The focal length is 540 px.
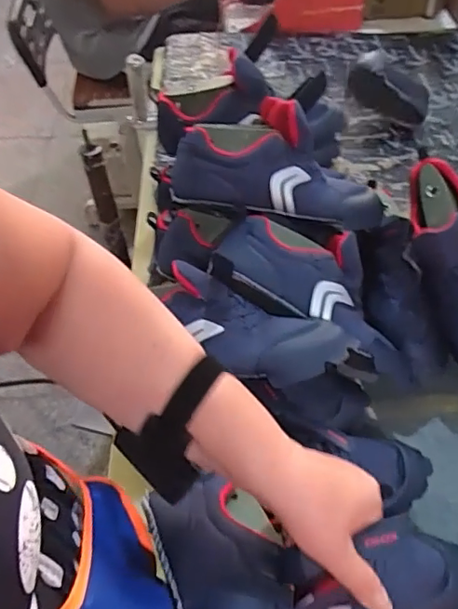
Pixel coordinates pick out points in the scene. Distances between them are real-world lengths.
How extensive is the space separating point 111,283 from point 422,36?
1119 mm

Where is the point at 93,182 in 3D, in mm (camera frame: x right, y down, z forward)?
(-239, -218, 982)

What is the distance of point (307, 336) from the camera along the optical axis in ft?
1.733

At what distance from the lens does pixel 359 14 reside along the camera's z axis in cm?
118.7

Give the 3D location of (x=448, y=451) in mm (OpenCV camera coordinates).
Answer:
(277, 185, 665)

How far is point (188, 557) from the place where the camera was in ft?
1.329

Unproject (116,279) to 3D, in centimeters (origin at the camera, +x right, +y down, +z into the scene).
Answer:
(-7.7, -1.8, 38.3)

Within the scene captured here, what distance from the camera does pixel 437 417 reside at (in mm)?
685

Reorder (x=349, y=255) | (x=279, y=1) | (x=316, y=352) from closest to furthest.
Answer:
(x=316, y=352)
(x=349, y=255)
(x=279, y=1)

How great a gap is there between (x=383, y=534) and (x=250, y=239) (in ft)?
1.091

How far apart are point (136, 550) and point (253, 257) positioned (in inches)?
12.08

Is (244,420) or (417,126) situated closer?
(244,420)

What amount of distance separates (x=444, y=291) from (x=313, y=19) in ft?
2.747

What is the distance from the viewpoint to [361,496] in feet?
1.270

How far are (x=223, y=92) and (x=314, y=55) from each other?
0.495 m

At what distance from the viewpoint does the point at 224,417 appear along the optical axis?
1.211 ft

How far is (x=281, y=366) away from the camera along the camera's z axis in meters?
0.513

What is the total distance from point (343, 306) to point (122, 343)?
11.44 inches

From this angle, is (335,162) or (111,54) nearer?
(335,162)

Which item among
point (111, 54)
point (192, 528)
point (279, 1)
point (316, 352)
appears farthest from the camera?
point (111, 54)

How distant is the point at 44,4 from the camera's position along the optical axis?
58.00 inches

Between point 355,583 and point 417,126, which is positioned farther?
point 417,126

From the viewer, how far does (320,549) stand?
1.215ft
